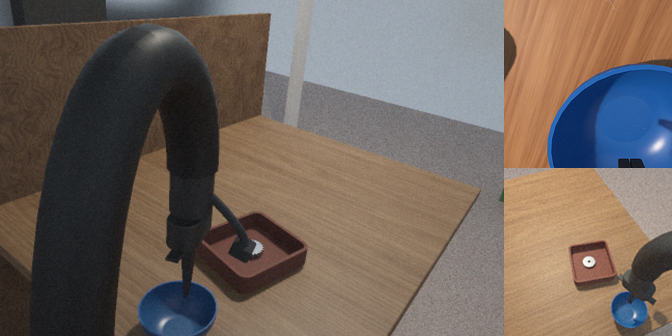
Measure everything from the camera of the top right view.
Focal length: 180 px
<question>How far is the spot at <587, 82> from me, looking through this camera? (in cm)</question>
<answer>about 11.8 cm</answer>
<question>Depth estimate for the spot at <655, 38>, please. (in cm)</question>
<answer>about 16.2 cm</answer>
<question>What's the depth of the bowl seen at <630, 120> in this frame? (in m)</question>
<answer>about 0.182 m</answer>
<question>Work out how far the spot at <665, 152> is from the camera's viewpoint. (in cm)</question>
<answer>about 17.8 cm</answer>
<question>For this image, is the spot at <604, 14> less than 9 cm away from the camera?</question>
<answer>nope</answer>
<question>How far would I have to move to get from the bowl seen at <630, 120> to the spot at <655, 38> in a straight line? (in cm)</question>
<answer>about 8.1 cm</answer>
